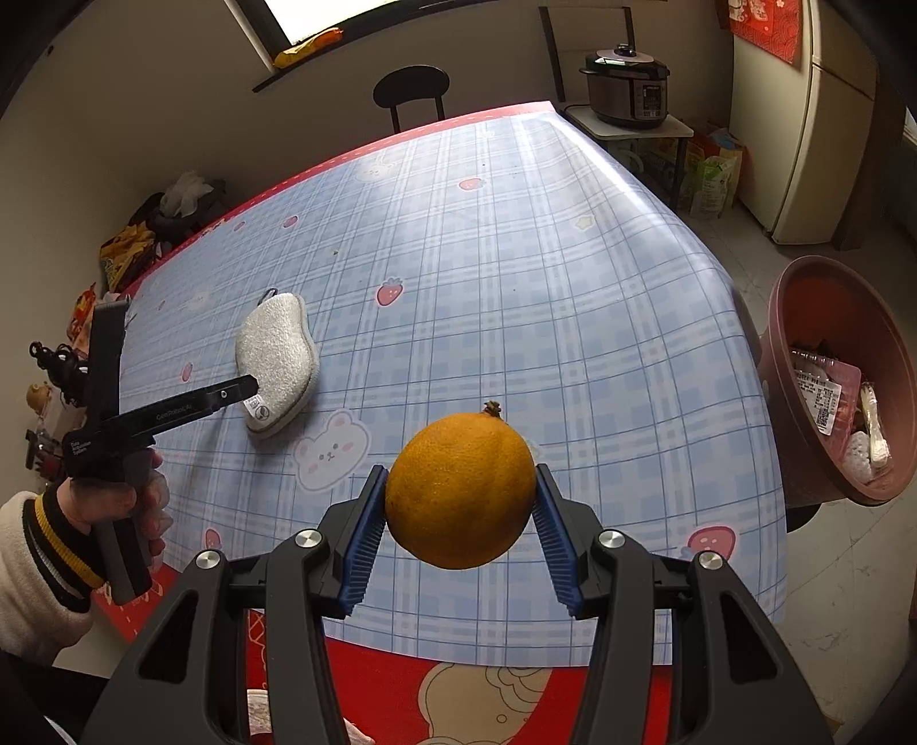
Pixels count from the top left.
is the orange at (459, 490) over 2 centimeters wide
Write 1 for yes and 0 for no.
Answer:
1
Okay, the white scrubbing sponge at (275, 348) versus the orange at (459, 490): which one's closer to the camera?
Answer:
the orange
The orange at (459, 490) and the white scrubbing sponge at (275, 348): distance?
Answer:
9.5 inches
